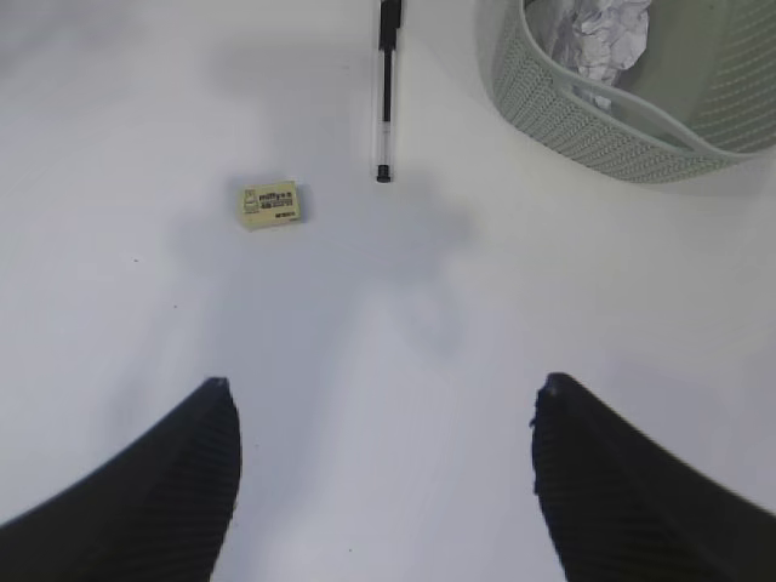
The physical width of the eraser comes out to 0.9 inches.
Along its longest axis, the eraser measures 1.3 inches.
